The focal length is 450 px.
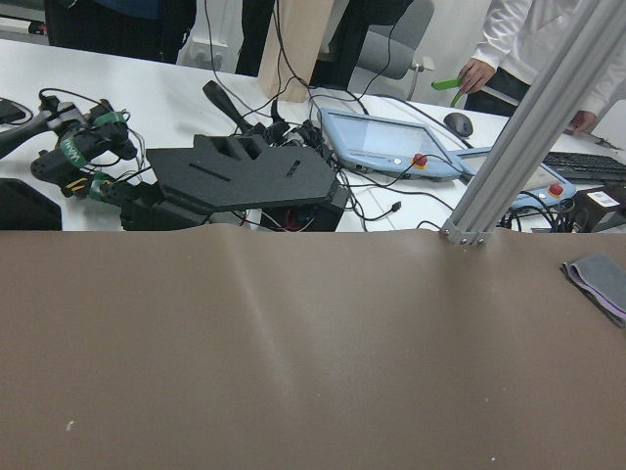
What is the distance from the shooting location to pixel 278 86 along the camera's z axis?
107.8cm

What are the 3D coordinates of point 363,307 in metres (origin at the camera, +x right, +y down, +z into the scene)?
(0.053, 0.075, 0.487)

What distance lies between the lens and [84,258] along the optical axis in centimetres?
42.2

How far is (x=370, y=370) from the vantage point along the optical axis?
42.8cm

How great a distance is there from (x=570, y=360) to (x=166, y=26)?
1298mm

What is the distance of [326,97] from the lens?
1162 mm

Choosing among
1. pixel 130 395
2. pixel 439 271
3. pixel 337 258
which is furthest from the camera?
pixel 439 271

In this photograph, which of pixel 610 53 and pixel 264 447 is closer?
pixel 264 447

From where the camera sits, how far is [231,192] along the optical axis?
1.765ft

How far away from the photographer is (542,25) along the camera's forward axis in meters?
1.429

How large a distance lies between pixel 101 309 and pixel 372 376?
0.813 ft

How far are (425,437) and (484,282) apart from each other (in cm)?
26.0

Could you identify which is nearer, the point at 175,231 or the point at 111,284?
the point at 111,284

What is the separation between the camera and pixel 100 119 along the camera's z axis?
23.58 inches

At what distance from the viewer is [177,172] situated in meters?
0.534

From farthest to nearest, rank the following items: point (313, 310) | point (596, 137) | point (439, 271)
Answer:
point (596, 137)
point (439, 271)
point (313, 310)

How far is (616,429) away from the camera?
0.467 meters

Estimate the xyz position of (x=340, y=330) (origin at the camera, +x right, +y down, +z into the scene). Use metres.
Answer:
(0.027, 0.093, 0.454)

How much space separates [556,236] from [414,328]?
0.406 meters

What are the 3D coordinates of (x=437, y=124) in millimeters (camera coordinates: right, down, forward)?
(344, -313, 1263)

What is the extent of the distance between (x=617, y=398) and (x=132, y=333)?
0.515 m

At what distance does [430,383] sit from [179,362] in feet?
0.773

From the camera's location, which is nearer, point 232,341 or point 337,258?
point 232,341
